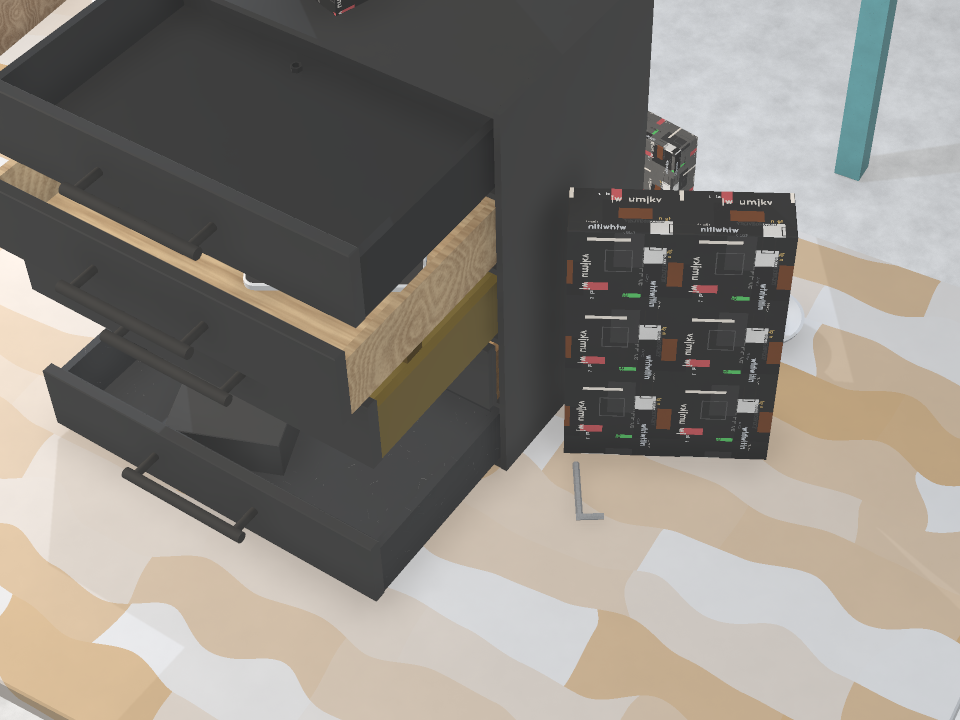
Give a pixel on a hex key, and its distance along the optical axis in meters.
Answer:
[579,497], 1.676 meters

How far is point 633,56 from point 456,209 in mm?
248

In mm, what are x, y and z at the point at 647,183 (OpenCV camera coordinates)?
(166, -175, 1812)

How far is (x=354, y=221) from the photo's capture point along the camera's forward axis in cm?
143.7

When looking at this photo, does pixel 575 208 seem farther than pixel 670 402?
No

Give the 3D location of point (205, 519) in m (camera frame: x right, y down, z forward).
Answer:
(-0.242, 0.140, 1.613)

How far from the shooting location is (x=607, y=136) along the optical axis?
158.5 cm

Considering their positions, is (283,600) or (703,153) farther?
(703,153)

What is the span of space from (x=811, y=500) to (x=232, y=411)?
1.767 ft

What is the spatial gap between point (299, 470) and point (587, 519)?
0.271 metres

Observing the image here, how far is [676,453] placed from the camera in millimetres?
1709

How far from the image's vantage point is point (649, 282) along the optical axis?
1.548 metres

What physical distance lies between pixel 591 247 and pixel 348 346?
0.831ft

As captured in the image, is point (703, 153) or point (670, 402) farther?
point (703, 153)

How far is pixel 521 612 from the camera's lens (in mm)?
1598

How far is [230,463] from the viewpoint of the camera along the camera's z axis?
1614 millimetres

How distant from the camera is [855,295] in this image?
6.077 feet

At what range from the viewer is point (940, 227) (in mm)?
3267
